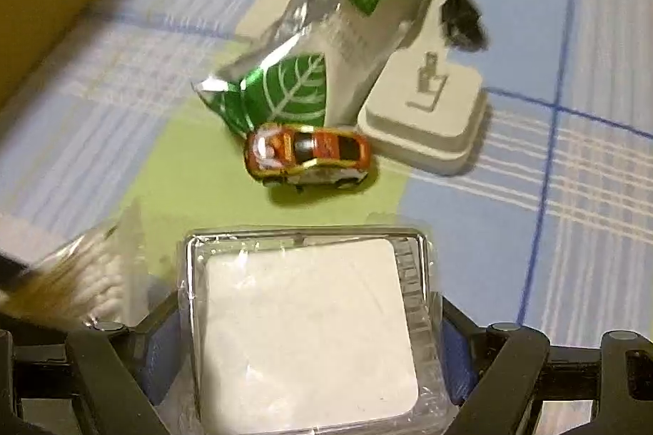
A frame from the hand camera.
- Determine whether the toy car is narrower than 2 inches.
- yep
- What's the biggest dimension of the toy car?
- 2.5 inches
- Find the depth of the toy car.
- 10.4 inches
